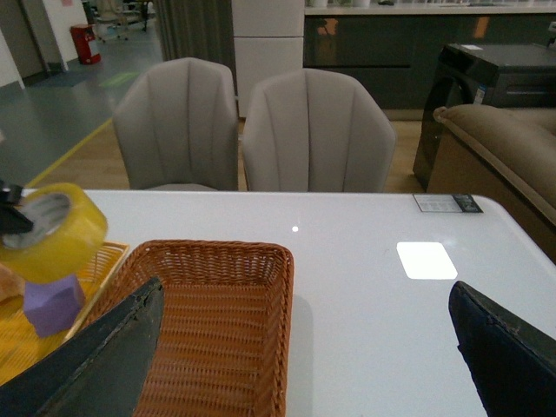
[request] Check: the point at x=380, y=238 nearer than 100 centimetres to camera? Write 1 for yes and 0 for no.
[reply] 1
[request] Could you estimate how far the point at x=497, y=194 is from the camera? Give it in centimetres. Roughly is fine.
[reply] Depth: 118 centimetres.
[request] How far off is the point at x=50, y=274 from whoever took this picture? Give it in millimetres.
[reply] Close to 365 millimetres.
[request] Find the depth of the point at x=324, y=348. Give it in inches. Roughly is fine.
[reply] Its depth is about 18 inches.
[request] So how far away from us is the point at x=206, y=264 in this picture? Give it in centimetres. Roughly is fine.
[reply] It's about 54 centimetres away.
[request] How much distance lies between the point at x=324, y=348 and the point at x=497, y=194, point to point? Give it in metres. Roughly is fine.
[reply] approx 1.03 metres
